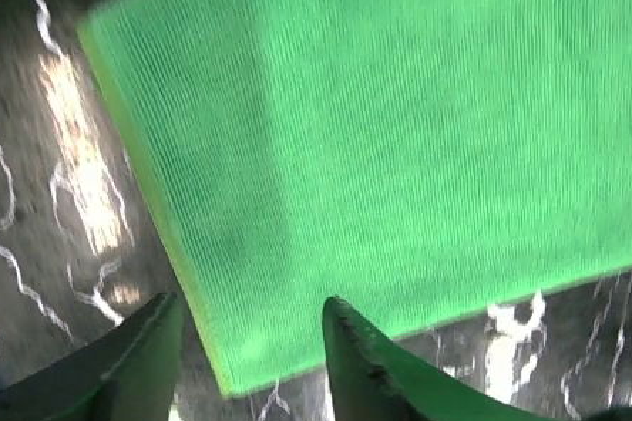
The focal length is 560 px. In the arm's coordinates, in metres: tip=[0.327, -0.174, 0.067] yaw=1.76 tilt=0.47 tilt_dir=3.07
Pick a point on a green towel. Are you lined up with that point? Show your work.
Green towel: at (424, 108)
Spot straight below the gripper: (236, 253)
Offset right in the picture ≈ 0.059 m
Offset up in the picture ≈ 0.048 m
Picture right, in the arm's axes = (cos(yaw), sin(yaw)) = (cos(1.76), sin(1.76)) = (-0.188, 0.982)
Picture up, in the arm's axes = (-sin(yaw), cos(yaw)) = (-0.982, -0.188)
Move = offset right × picture right + offset up × picture up = 0.059 × (-0.188, 0.982) + 0.048 × (-0.982, -0.188) = (-0.058, 0.049) m
Goal = tip + move = (0.327, -0.174) + (-0.058, 0.049) = (0.269, -0.125) m
Length of the move = √((-0.058)² + 0.049²) = 0.076 m
Lined up (within 0.02 m)? 0.076 ≥ 0.02, so no
